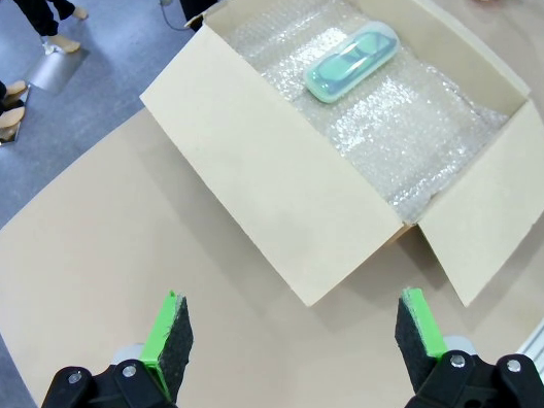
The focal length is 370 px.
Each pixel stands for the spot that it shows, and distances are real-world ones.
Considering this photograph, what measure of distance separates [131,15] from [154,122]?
1.681 metres

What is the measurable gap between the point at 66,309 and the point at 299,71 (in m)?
0.466

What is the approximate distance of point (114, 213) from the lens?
471mm

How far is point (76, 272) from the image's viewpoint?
1.476 feet

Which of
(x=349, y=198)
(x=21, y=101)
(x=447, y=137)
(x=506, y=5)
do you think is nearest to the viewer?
(x=349, y=198)

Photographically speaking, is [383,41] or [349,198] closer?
[349,198]

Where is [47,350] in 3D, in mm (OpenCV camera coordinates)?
(-306, 201, 419)

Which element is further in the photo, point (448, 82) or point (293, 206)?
point (448, 82)

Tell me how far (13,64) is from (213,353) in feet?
7.384

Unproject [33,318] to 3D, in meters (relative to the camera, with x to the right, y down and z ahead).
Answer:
(-0.335, 0.162, 0.432)

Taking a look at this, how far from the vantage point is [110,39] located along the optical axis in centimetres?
173.6

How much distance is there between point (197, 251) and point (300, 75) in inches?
11.18

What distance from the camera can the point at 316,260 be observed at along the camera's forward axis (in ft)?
1.203

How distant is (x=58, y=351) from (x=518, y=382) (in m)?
0.515

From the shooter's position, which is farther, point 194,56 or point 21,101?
point 21,101

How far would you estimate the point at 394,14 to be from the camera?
49.5 cm

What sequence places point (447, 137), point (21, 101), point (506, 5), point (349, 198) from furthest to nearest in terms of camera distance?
point (21, 101), point (506, 5), point (447, 137), point (349, 198)

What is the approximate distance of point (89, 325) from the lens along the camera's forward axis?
1.405ft

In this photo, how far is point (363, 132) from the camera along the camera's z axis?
481 millimetres

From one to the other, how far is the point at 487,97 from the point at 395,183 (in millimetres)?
190

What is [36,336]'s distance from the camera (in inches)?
16.73

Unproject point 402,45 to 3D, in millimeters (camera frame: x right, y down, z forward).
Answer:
(202, -245, 520)

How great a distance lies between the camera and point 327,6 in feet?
1.810
